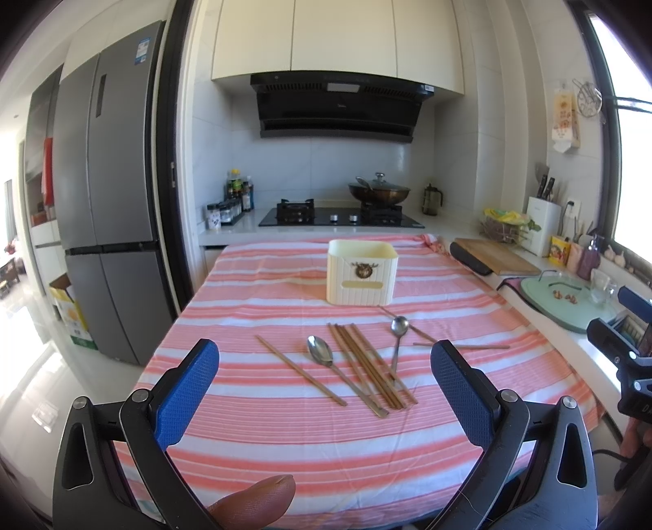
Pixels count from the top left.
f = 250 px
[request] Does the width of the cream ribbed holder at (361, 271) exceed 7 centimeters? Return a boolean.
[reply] true
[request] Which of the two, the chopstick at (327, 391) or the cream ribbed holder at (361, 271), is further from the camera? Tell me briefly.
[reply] The cream ribbed holder is further away.
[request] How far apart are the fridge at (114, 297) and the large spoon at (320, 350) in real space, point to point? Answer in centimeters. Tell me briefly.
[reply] My estimate is 121.9 centimeters.
